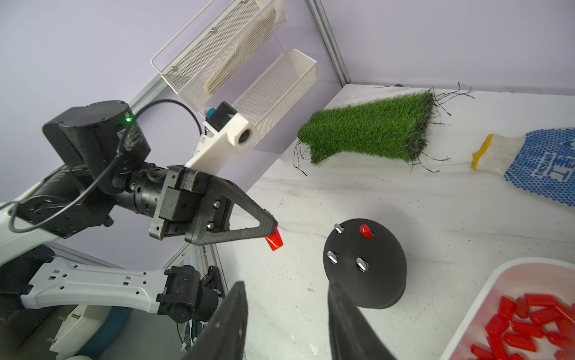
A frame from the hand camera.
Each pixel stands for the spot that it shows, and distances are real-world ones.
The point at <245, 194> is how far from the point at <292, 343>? 30.0 cm
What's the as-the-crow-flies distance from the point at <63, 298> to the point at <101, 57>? 47.5 cm
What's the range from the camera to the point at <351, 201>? 45.6 cm
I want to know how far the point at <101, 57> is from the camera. 47.2 cm
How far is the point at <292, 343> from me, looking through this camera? 35.9 cm
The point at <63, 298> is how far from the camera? 33.6 cm
